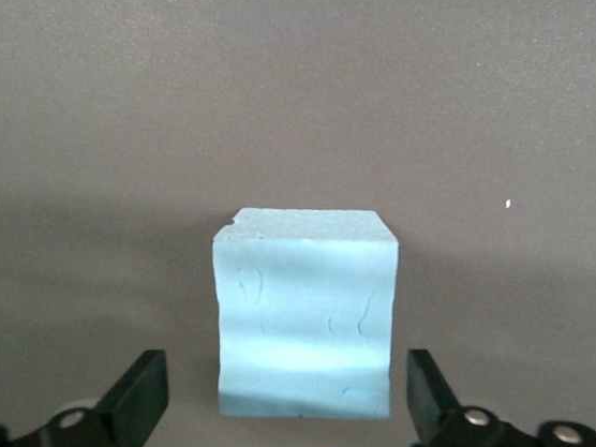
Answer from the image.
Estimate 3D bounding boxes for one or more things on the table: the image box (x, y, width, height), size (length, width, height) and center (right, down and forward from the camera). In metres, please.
1. light blue foam block: [213, 208, 185, 210]; [0.062, 0.058, 0.061]; [0.003, 0.029, 0.166] m

